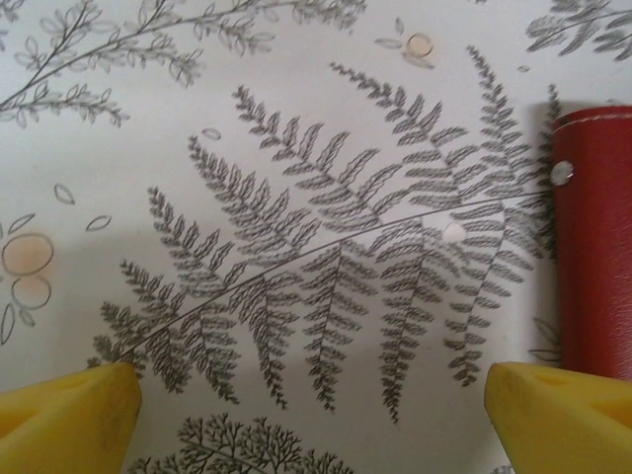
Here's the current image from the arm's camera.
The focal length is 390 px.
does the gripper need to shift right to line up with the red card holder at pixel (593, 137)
Yes
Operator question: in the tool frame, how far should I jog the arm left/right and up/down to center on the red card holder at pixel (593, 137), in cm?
Right: 6.9 centimetres, up: 5.2 centimetres.
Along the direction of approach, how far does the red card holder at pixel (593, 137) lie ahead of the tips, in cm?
Approximately 3.1 centimetres.
